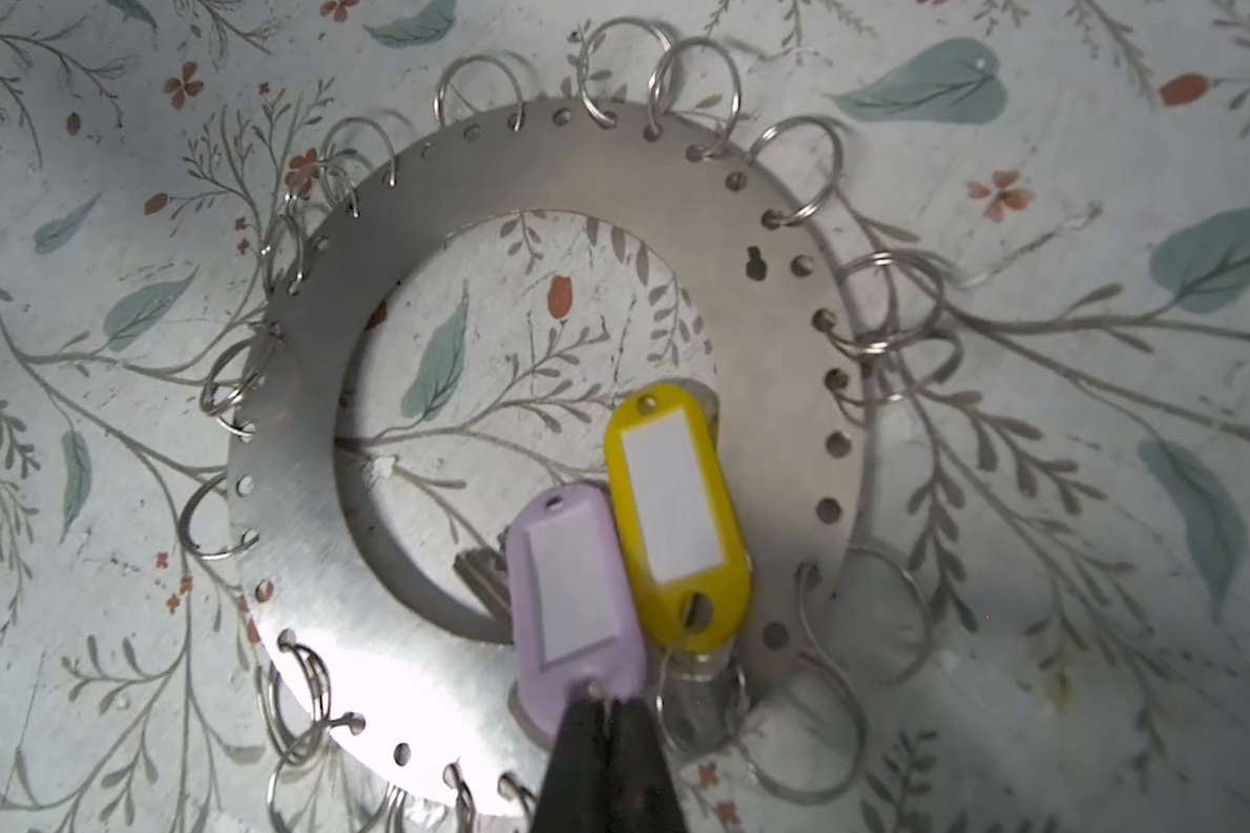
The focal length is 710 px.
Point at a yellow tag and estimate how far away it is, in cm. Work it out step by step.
Position in the image: (671, 501)
Endpoints: (619, 534), (731, 506)
Span in pixels = √((731 − 619)² + (534 − 506)²) = 115 px
Physical span ≈ 2.2 cm
Depth = focal length × physical span / span in pixels = 710 × 2.2 / 115 = 13.6 cm
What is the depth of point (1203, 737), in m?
0.111
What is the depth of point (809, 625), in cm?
13.0
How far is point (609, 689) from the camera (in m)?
0.117
